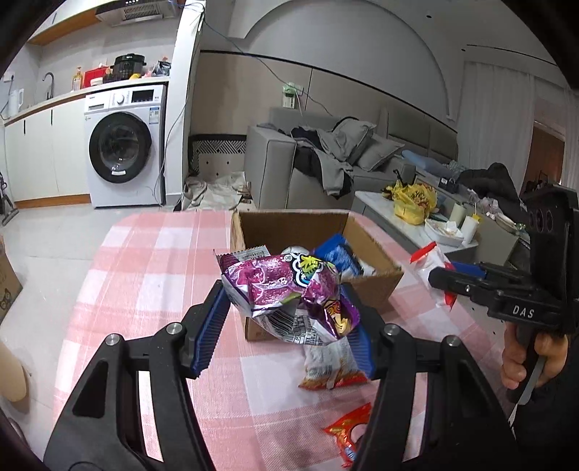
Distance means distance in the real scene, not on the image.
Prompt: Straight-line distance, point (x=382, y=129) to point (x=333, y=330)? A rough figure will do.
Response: approx 364 cm

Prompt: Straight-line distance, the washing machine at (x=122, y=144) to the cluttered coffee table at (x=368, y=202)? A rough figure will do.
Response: approx 207 cm

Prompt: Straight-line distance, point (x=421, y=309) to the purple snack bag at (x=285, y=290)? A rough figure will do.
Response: approx 49 cm

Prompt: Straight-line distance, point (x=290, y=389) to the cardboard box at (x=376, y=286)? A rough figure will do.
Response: approx 21 cm

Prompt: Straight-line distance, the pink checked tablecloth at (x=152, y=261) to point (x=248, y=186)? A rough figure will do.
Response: approx 193 cm

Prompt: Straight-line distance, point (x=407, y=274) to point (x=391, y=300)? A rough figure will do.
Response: approx 14 cm

